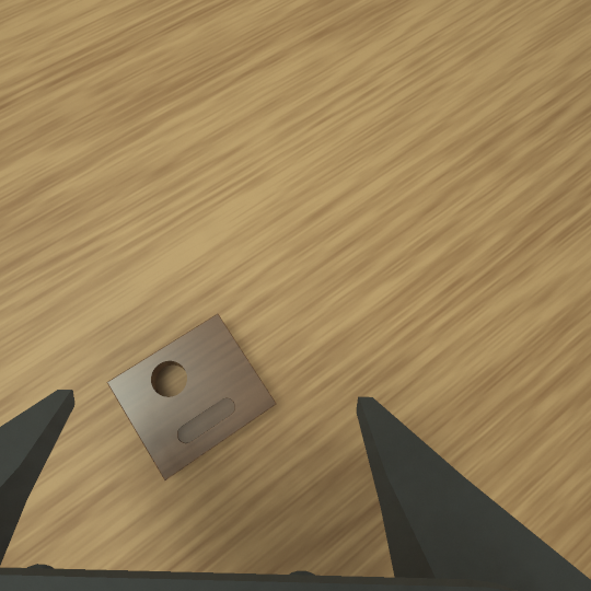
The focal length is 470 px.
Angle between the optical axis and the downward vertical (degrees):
18
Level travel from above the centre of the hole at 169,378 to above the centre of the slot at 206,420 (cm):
2.7
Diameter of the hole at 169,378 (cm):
1.7
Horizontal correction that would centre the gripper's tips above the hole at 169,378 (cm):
2.4
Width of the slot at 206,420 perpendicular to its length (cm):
0.8
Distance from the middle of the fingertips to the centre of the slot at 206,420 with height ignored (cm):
0.7
